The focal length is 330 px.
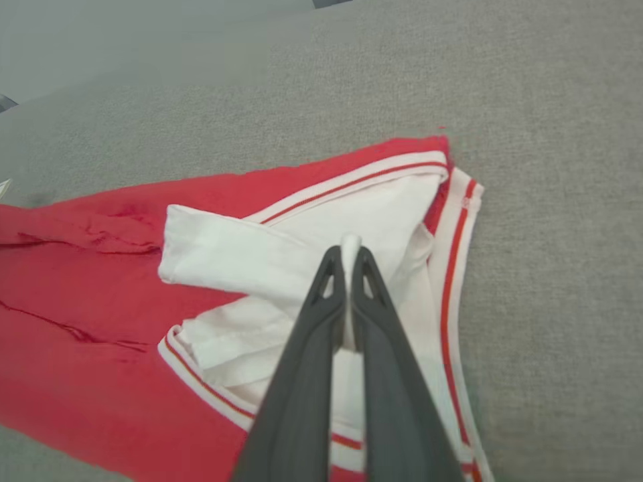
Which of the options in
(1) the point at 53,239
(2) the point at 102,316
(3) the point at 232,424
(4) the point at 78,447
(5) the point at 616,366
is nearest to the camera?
(5) the point at 616,366

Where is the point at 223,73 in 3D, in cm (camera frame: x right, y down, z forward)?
(-8.7, -14.9, 29.6)

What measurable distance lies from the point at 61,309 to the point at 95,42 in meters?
0.73

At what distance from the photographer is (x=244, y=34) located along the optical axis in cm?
31.8

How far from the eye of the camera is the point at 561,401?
0.12m

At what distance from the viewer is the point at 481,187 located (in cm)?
15.6

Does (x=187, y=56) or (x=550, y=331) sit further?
(x=187, y=56)

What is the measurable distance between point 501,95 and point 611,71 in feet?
0.20

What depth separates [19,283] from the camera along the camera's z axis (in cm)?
26.2

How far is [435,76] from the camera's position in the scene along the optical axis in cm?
20.1

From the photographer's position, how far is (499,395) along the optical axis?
127 mm

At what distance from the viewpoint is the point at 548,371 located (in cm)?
12.4

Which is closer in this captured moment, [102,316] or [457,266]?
[457,266]

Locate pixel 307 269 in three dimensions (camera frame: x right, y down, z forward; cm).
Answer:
(-0.6, 1.3, 14.7)

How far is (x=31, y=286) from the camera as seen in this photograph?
10.05 inches

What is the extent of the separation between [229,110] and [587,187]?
0.802 ft

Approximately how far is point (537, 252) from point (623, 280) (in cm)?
3.5

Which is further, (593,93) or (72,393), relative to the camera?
(72,393)

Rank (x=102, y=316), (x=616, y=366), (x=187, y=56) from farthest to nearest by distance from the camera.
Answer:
(x=187, y=56) → (x=102, y=316) → (x=616, y=366)

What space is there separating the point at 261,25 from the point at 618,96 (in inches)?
11.66

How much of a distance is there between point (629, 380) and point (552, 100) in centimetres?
14.3

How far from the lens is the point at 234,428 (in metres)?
0.15

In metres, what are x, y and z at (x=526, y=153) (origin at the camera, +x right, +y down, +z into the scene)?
(0.106, -0.046, 0.159)
